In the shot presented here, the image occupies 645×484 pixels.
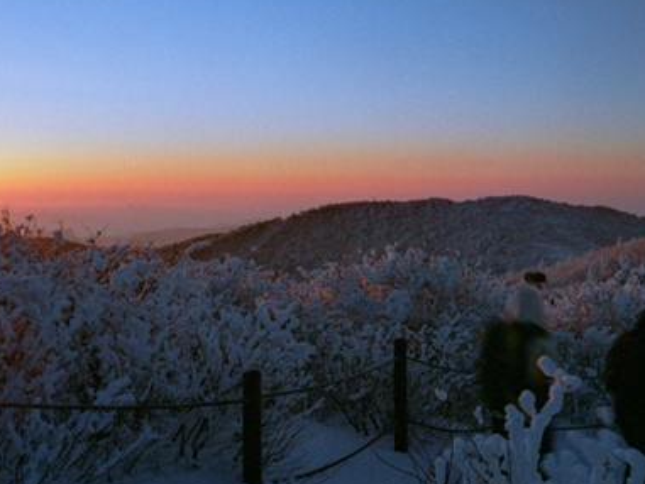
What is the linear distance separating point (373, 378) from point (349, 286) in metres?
2.67

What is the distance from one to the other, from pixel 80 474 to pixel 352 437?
374 centimetres

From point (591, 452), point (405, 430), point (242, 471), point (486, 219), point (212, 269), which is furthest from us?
point (486, 219)

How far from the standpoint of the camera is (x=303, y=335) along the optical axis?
1183 cm

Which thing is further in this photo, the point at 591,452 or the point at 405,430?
the point at 405,430

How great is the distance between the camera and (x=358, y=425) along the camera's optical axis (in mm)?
10618

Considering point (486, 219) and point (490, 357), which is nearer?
point (490, 357)

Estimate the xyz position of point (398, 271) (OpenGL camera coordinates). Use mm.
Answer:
(1178, -429, -13538)

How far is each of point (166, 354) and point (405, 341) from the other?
2669mm

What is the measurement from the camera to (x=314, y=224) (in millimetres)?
50262

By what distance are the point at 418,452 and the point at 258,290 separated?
154 inches

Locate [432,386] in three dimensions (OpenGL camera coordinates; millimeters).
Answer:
(1387, -1733, -11278)

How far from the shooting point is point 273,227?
2010 inches

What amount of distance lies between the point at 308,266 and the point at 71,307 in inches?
1216

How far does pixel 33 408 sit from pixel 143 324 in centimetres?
145

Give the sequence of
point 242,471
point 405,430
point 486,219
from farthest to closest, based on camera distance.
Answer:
point 486,219
point 405,430
point 242,471

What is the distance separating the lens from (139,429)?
308 inches

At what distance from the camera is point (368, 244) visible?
144 feet

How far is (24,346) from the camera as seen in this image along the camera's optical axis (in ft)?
25.9

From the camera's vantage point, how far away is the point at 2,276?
8109 mm

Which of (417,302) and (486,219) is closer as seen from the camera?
(417,302)

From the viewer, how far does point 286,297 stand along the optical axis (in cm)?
1235

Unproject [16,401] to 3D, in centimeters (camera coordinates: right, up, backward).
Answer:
(-199, -107, -697)
